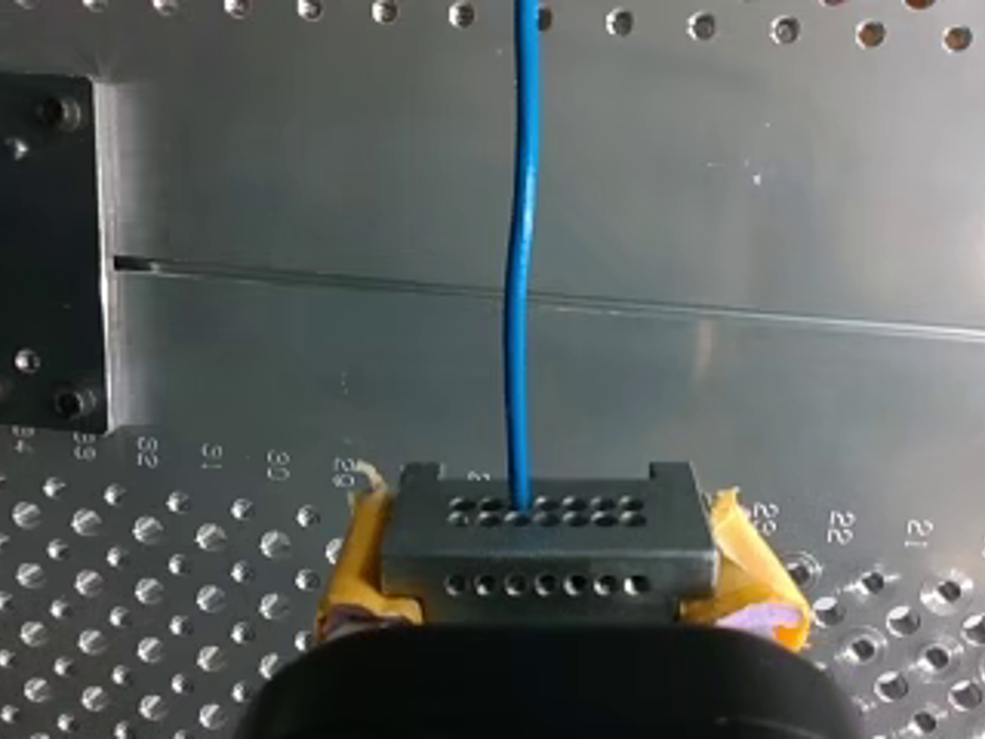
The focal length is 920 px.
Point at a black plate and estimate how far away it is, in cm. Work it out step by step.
Position in the image: (26, 257)
Endpoints: (11, 72), (38, 426)
Apparent size = √((38 - 11)² + (426 - 72)²) = 355 px
True size ≈ 9.9 cm
Distance from the camera = focal length × true size / apparent size = 920 × 9.9 / 355 = 25.7 cm
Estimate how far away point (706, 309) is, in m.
0.24
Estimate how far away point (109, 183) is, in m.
0.26
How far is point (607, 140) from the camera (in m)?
0.24
